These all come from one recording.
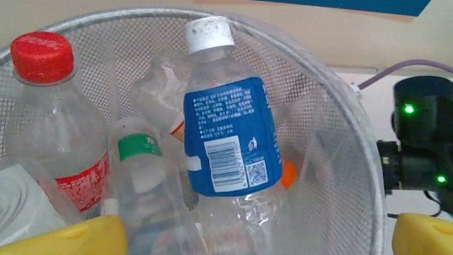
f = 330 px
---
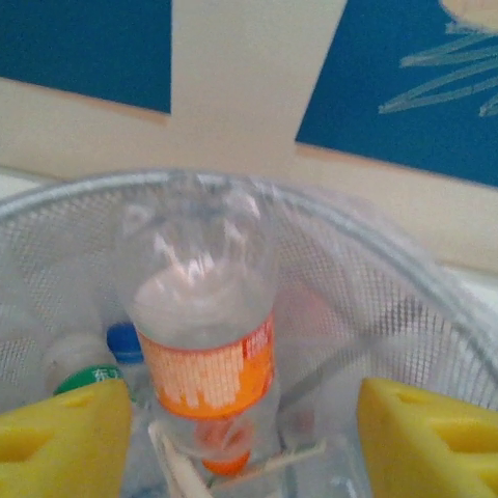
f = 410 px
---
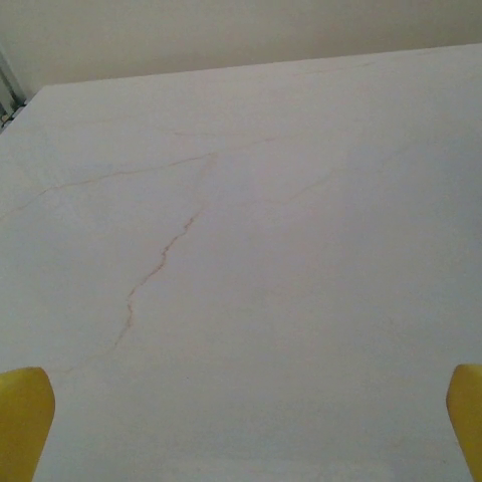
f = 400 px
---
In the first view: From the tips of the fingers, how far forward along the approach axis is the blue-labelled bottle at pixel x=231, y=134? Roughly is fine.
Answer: About 0.10 meters.
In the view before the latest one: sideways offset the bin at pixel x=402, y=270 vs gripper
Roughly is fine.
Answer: Right: 0.07 meters.
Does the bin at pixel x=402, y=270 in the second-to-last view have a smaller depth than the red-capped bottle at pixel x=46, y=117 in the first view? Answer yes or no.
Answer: Yes.
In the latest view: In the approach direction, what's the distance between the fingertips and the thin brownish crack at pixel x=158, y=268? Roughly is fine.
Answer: About 0.13 meters.
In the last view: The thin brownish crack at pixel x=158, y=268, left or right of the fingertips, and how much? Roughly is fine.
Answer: Left: 0.05 meters.
